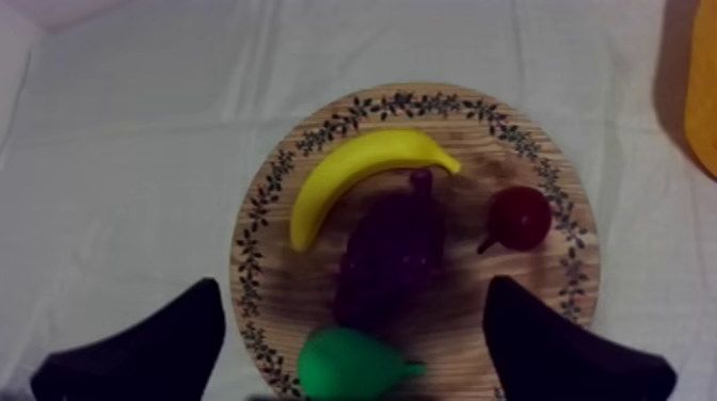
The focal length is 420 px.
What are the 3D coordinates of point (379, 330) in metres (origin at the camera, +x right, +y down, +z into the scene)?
(0.008, 0.102, 0.320)

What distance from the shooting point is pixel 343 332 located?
28.8 centimetres

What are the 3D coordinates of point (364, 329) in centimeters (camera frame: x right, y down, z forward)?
(-0.4, 9.8, 30.9)

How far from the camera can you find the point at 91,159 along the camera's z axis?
16.69 inches

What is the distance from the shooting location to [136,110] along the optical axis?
0.423 m

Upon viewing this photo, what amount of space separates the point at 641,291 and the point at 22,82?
89.2 centimetres

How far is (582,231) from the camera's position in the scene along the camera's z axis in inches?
11.65

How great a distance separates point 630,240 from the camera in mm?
296

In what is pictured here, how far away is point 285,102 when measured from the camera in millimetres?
382

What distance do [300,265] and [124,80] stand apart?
33.6 centimetres

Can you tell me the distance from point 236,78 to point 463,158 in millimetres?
242

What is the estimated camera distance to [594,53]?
33.2 centimetres

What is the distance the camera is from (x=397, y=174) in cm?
34.5

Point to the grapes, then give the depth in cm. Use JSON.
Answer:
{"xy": [389, 251], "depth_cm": 28.5}

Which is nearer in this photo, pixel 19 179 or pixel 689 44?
pixel 689 44

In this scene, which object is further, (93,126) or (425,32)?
(93,126)

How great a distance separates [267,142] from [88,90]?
0.310 m

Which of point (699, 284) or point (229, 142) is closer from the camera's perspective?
point (699, 284)
